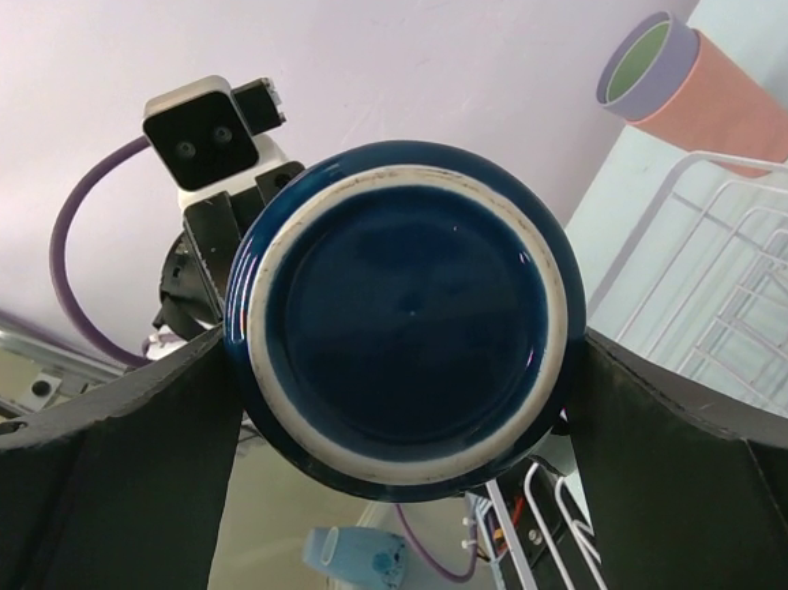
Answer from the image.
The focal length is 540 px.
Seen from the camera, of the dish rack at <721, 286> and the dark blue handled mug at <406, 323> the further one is the dish rack.
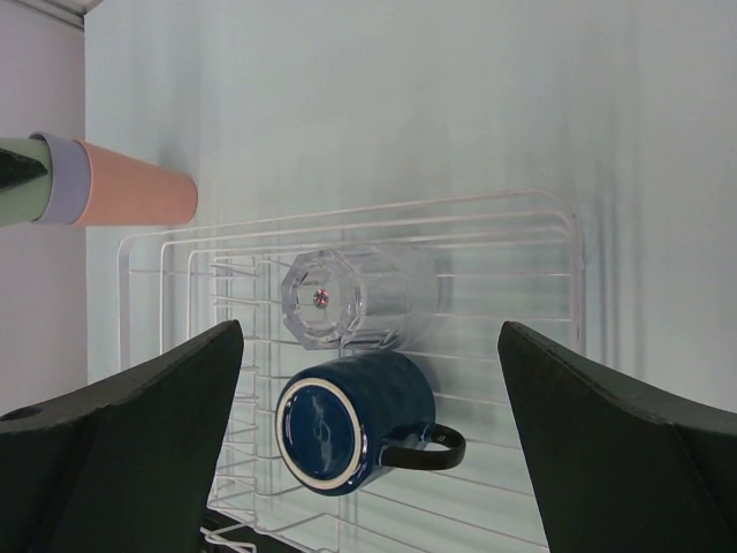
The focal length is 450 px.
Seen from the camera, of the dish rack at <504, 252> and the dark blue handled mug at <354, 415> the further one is the dish rack.
